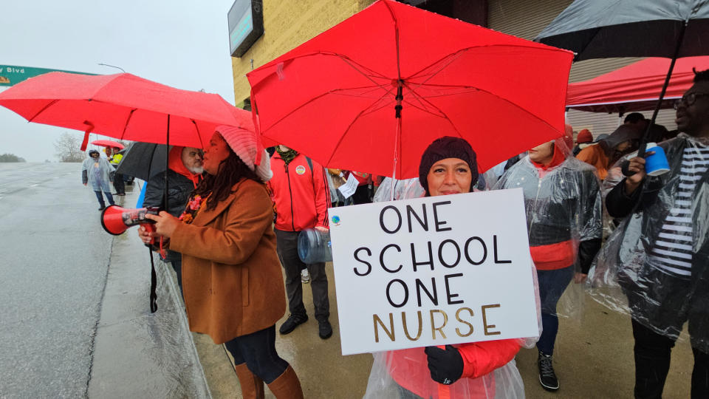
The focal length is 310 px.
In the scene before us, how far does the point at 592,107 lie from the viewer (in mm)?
4332

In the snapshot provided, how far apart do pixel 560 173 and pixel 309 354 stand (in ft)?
7.67

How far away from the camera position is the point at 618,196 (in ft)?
5.05

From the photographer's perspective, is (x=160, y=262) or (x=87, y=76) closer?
(x=87, y=76)

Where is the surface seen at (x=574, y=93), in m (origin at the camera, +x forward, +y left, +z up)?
(3.17, -2.23, 1.08)

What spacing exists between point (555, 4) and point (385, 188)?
512cm

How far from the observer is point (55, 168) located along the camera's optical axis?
1249 inches

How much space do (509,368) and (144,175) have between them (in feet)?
9.10

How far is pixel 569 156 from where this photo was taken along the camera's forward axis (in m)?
2.01

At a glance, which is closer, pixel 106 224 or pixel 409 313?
pixel 409 313

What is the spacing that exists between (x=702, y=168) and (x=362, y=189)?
4.82m

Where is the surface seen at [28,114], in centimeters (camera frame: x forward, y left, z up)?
(170, 178, 47)

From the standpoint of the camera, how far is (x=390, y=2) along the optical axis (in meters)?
0.90

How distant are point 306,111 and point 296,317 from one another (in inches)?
87.2

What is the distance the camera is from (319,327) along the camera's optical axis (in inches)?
115

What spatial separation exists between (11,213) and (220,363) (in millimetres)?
10180

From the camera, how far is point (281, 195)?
9.20 feet

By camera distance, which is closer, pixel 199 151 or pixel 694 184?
pixel 694 184

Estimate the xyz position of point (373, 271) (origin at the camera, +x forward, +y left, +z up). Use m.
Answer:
(1.10, -0.07, -0.25)

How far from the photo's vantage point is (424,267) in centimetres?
109

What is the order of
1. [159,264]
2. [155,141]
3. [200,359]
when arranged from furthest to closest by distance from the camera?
[159,264] → [200,359] → [155,141]

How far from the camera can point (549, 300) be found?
2092 mm

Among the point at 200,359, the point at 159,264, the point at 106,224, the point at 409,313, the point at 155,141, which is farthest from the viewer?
the point at 159,264
